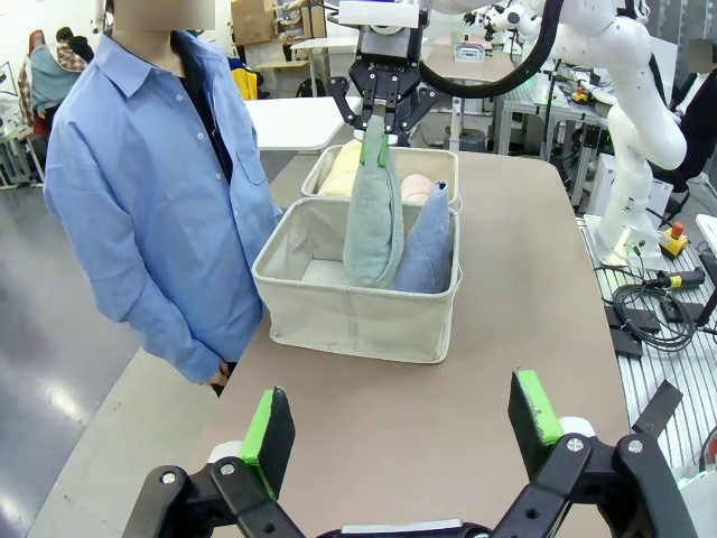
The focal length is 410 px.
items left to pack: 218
**Question:** Depth-wise, which is further back, the pinkish roll seen at 415,188 or the surface at 137,48? Answer in JSON.
**Answer:** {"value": "pinkish roll seen at 415,188"}

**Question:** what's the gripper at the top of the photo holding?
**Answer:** a grey-green folded or rolled cloth

**Question:** distance from camera to the surface at 369,261? Answer in metres. Round it. Answer in JSON.
**Answer:** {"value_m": 0.50}

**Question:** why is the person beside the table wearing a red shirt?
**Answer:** the shirt on the person beside the table is actually blue, not red.

**Question:** I'm trying to tell which is farther from the camera, the surface at 309,30 or the surface at 679,178. Answer in JSON.
**Answer:** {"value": "surface at 309,30"}

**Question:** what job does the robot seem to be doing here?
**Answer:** sorting rolled cloths into fabric bins

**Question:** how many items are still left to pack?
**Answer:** there are 218 items left to pack.

